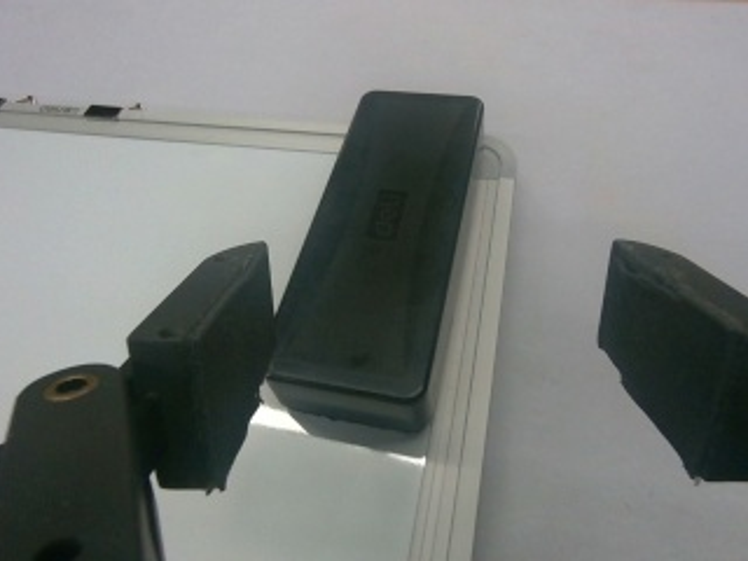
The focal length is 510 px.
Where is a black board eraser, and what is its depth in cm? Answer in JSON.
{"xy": [358, 321], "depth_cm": 14.8}
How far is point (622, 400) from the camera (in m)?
0.165
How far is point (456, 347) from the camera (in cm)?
16.9
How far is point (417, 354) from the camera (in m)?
0.141
